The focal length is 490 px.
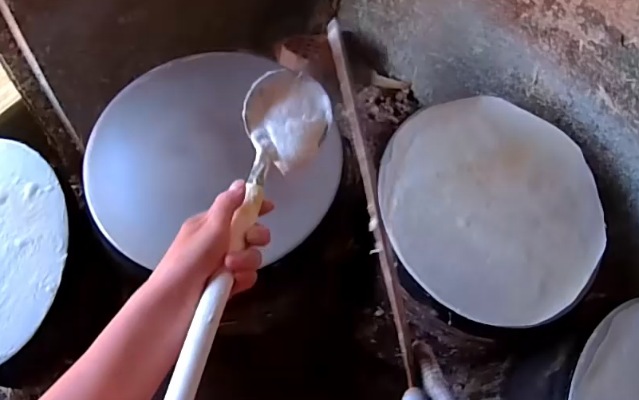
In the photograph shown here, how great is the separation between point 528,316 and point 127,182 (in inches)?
22.95

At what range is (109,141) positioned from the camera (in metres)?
0.670

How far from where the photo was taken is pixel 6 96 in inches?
42.15

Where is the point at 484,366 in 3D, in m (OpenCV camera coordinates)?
(0.368, 0.367, 1.002)

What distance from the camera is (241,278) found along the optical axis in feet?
1.267

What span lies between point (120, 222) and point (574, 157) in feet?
2.319

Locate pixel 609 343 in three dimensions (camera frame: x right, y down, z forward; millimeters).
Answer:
(429, 208, 609)

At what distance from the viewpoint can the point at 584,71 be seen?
29.66 inches

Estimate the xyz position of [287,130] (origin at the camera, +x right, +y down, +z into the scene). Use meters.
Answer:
(-0.034, -0.072, 0.504)

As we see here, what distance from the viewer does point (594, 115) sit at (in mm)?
791

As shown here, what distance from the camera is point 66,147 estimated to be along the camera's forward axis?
3.958ft

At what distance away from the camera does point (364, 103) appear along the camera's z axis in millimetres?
1147

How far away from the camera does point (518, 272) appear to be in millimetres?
633

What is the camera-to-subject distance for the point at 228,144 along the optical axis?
0.671 m
